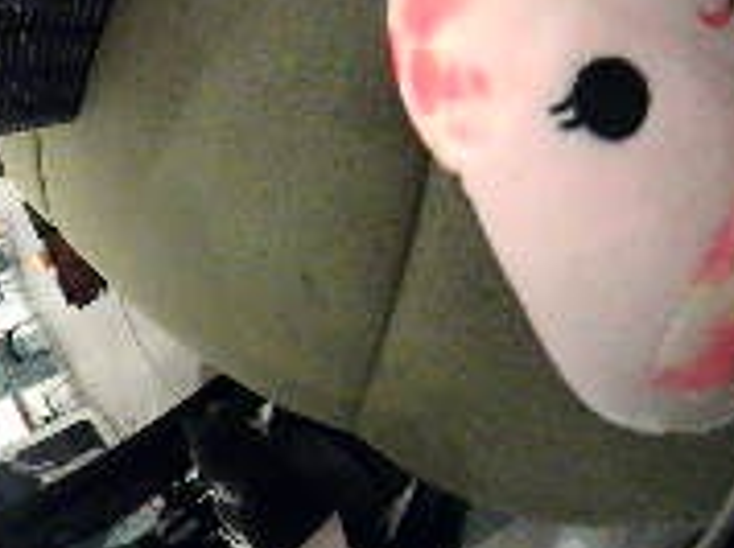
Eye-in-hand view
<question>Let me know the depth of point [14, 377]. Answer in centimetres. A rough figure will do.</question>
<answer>About 254 centimetres from the camera.</answer>
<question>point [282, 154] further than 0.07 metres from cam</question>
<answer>Yes.</answer>
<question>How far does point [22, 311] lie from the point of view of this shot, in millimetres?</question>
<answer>Depth: 3260 millimetres.</answer>
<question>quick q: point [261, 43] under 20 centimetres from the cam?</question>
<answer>Yes.</answer>
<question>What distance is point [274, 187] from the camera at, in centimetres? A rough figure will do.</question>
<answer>The camera is 15 centimetres from point [274, 187].</answer>
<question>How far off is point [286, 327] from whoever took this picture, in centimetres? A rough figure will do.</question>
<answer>The depth is 19 centimetres.</answer>
